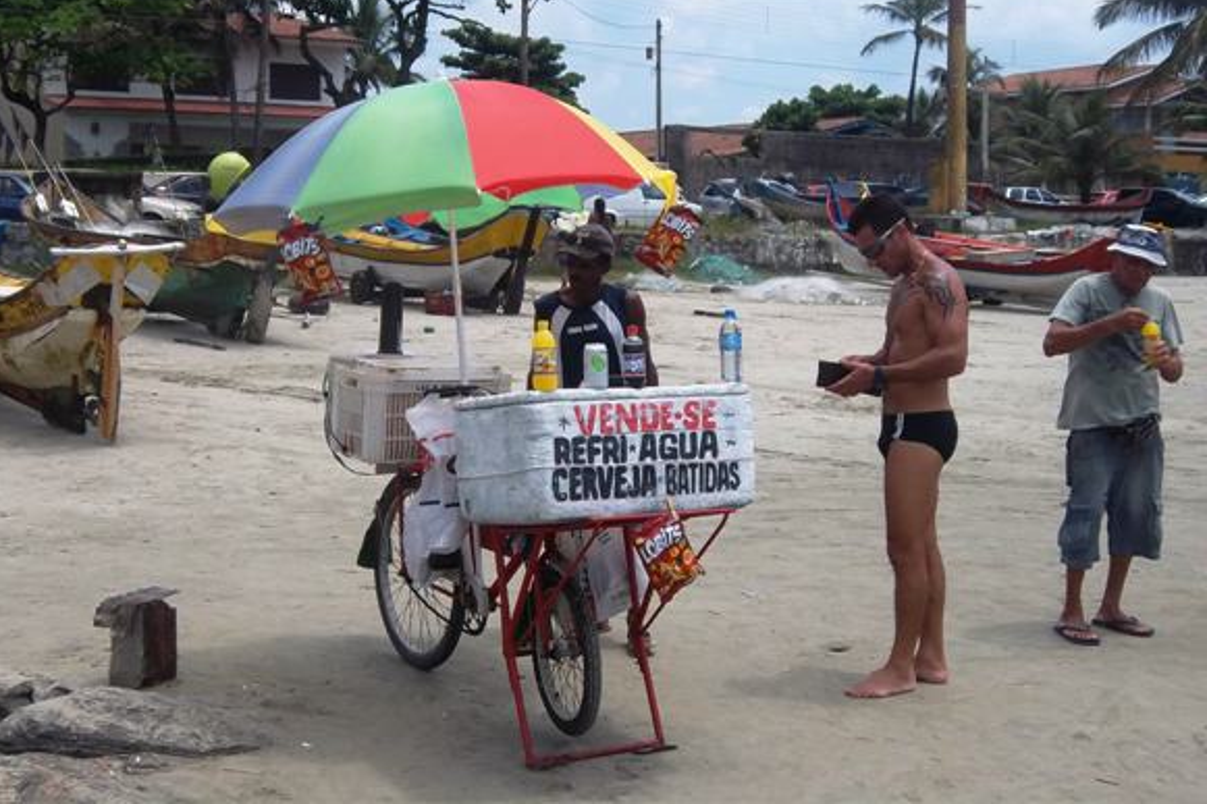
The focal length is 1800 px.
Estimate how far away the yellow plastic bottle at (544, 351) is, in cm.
501.0
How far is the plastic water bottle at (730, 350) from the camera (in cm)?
535.0
